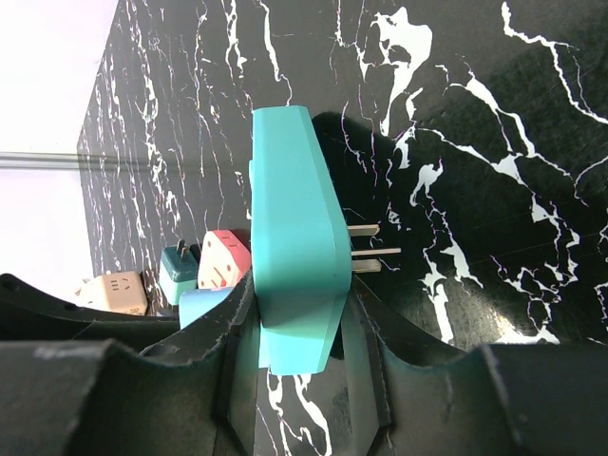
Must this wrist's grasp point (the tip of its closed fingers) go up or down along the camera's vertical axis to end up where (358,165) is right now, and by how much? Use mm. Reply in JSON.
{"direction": "up", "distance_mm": 54}

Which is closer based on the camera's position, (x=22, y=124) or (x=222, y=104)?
(x=222, y=104)

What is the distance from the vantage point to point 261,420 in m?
0.29

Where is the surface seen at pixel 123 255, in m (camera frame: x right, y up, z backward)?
(-0.298, -0.037, -0.598)

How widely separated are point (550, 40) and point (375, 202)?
94 mm

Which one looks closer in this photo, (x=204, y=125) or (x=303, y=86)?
(x=303, y=86)

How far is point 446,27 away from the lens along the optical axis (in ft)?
0.50

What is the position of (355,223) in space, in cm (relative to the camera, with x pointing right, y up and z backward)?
(2.6, 0.4, -20.0)

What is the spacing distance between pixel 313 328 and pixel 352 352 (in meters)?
0.03

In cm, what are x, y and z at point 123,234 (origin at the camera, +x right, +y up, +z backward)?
(-29.3, -0.3, -58.7)

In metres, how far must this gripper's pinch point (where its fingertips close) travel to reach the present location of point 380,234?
0.06

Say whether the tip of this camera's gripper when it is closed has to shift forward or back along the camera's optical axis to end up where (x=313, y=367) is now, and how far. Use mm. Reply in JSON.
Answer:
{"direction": "forward", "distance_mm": 37}

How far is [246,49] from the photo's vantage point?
0.27 meters

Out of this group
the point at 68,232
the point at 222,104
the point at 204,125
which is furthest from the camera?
the point at 68,232

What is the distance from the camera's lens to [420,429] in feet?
0.18

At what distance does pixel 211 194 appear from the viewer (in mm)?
332

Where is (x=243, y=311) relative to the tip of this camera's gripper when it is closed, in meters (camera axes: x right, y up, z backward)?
(-0.016, -0.002, 0.047)

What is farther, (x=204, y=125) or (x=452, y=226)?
(x=204, y=125)

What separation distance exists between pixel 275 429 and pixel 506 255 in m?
0.22

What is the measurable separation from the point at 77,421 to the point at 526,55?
0.16 m

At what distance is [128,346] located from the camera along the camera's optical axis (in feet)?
0.67

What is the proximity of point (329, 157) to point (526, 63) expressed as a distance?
0.348ft

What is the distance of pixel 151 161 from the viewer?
1.488 ft

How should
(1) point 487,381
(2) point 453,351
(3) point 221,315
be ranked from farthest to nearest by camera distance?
1. (3) point 221,315
2. (2) point 453,351
3. (1) point 487,381

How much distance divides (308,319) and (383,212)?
0.249 feet

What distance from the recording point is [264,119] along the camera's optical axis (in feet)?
0.59

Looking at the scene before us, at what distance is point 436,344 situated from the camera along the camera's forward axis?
7.7 centimetres
